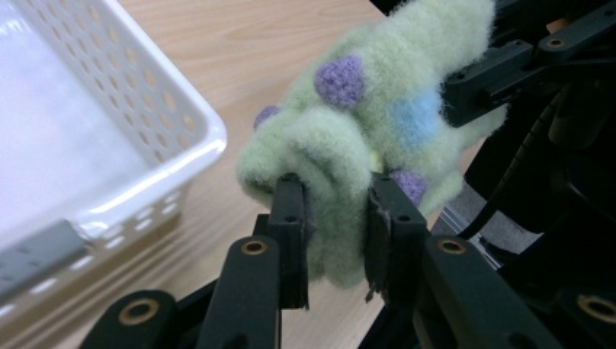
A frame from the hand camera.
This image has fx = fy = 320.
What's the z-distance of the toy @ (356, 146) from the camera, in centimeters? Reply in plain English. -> 8.7 centimetres or so.
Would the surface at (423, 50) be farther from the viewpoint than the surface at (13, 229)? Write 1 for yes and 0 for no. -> 0
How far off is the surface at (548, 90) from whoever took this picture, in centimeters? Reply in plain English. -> Close to 12.4 centimetres.
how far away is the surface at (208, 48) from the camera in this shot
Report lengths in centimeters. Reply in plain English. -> It's about 27.3 centimetres away.
